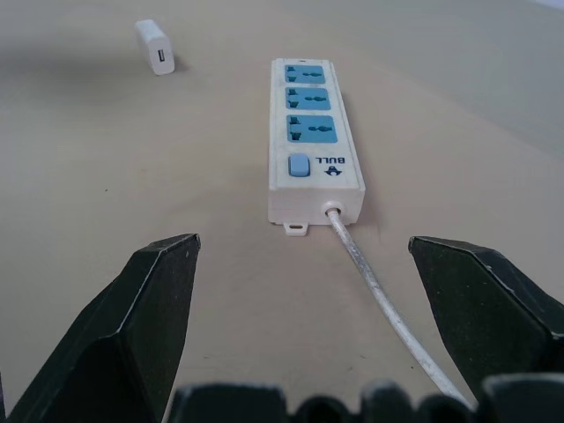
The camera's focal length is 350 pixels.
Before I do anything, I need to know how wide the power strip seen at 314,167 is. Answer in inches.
2.1in
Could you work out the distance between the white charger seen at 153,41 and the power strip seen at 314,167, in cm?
23.1cm
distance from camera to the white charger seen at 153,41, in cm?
33.0cm
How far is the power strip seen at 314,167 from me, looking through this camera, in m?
0.208m
